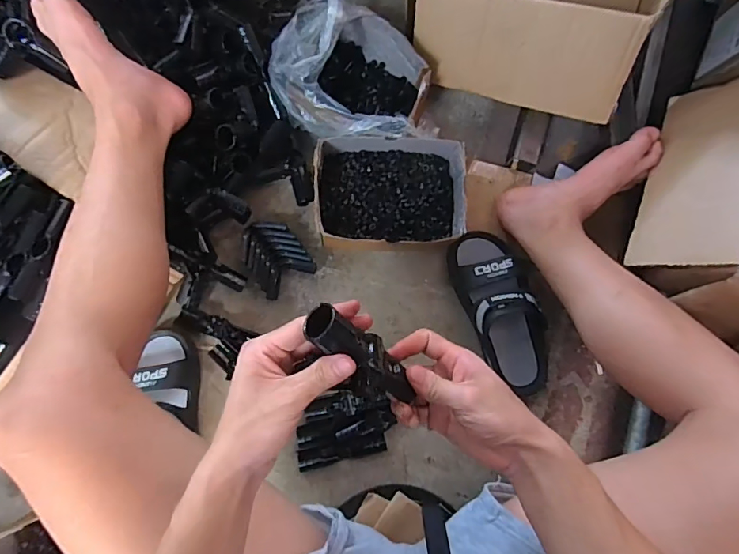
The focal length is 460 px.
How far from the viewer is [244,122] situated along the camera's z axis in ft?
2.047

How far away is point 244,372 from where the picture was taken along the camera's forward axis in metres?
0.347

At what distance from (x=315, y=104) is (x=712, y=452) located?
578 mm

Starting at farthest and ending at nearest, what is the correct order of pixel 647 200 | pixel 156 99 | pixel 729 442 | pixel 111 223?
pixel 647 200
pixel 156 99
pixel 111 223
pixel 729 442

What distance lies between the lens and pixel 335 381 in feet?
1.105

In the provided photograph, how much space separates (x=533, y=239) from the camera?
659mm

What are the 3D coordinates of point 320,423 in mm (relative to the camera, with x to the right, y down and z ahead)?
(-73, 214, 671)

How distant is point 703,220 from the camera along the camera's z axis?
566 mm

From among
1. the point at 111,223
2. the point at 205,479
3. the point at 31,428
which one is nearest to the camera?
the point at 205,479

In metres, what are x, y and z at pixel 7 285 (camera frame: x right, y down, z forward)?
(-0.428, 0.010, 0.528)

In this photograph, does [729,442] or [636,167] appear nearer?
[729,442]

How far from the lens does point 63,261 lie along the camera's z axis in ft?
1.568

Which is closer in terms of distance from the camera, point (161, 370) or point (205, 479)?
point (205, 479)

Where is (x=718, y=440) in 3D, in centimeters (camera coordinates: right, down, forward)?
(32.5, 15.2, 43.7)

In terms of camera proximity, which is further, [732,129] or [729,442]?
[732,129]

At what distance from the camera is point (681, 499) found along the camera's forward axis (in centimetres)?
42.2

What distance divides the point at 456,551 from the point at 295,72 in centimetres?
60.9

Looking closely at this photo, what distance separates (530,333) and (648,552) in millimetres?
375

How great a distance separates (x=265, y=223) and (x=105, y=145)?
9.30 inches

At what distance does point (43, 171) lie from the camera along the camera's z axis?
1.848 ft

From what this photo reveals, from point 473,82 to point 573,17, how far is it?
154 millimetres

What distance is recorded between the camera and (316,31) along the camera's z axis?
0.639 metres

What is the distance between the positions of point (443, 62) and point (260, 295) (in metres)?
0.455
